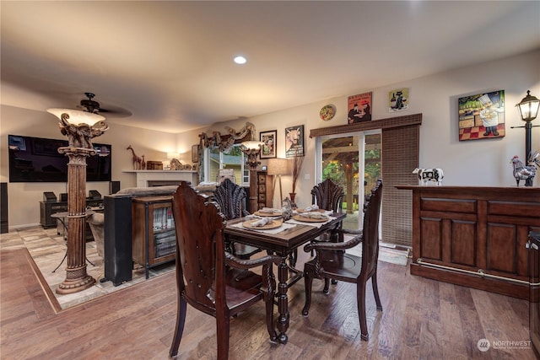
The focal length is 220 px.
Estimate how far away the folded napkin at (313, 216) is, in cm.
199.0
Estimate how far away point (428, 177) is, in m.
2.613
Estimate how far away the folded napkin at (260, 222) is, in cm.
169.7
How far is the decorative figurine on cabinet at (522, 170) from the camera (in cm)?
220.3
